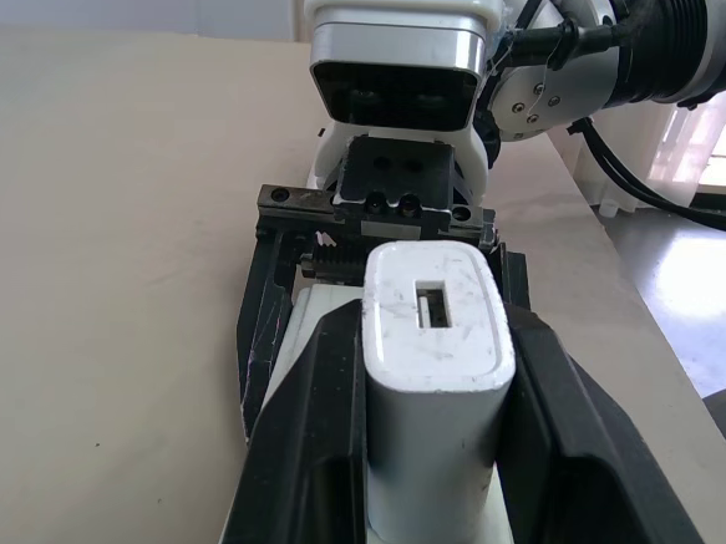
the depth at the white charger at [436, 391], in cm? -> 6.7 cm or so.
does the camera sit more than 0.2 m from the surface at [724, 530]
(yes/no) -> No
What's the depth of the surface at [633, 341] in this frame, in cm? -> Looks like 20.1 cm.
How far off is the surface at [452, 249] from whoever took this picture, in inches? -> Around 3.8 in.
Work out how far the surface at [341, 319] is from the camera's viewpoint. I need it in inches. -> 3.2 in, roughly.
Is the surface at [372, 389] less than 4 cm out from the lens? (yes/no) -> No
